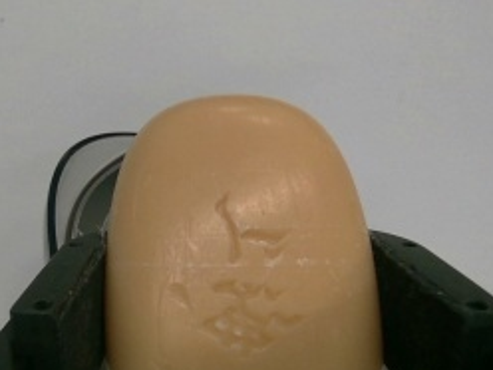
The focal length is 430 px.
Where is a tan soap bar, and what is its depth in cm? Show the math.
Position in the image: (245, 325)
Endpoints: (108, 285), (374, 285)
Span in the image = 374 - 108 = 266 px
Actual span ≈ 5.0 cm
Distance from the camera = focal length × actual span / span in the image = 430 × 5.0 / 266 = 8.1 cm
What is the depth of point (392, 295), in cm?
8.3
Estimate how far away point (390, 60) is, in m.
0.228
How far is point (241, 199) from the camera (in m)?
0.081
